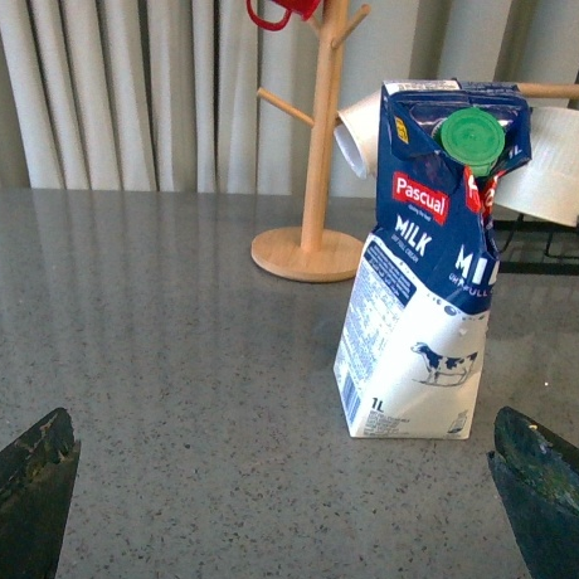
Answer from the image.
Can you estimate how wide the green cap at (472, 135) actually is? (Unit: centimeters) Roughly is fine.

Maybe 3 centimeters.

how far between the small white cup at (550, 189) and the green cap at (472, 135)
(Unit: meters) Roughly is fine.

It's about 0.30 meters.

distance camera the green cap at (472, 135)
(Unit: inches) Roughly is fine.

Roughly 9 inches from the viewpoint.

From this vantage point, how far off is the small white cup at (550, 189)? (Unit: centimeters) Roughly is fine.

Its depth is about 46 centimeters.

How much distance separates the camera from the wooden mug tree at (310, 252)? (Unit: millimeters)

Looks like 527 millimeters.

